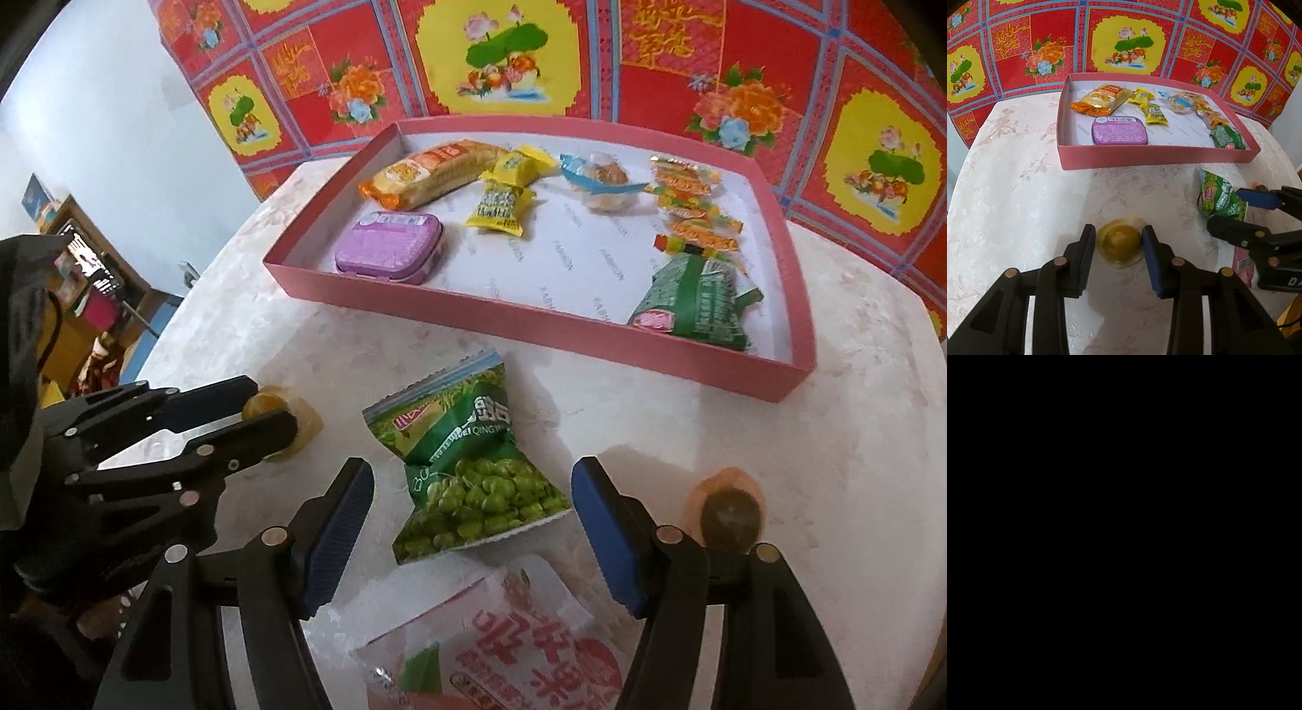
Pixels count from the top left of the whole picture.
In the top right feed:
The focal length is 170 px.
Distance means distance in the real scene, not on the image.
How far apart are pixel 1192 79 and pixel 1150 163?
0.741 ft

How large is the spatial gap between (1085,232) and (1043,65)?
0.828ft

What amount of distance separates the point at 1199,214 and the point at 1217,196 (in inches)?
1.08

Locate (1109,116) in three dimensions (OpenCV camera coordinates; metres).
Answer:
(-0.017, -0.070, 0.182)

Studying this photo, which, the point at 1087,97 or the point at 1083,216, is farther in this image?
the point at 1087,97

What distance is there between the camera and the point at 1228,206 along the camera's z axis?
127 mm

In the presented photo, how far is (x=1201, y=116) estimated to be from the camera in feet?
0.807

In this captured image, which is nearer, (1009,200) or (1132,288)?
(1132,288)

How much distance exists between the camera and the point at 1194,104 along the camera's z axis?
219 millimetres

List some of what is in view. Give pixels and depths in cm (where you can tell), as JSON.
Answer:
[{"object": "green pea packet", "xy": [1219, 199], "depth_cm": 13.2}, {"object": "red patterned cloth", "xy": [1124, 35]}, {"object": "purple tin", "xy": [1119, 130], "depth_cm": 17.0}, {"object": "pink tray", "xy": [1151, 158], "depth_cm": 16.3}, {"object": "yellow wrapped snack", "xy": [1121, 244], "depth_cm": 10.8}, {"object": "table", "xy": [1014, 178], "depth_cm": 13.9}]

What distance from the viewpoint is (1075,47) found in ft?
0.611

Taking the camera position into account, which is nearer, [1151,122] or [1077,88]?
[1151,122]

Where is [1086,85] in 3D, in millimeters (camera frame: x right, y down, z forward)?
(-60, -151, 240)

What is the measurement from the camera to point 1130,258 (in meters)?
0.112

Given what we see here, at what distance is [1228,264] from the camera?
4.88 inches

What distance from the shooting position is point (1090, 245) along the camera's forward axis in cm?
10.0

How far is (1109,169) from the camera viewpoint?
0.163 metres

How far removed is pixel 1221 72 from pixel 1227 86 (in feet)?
0.147
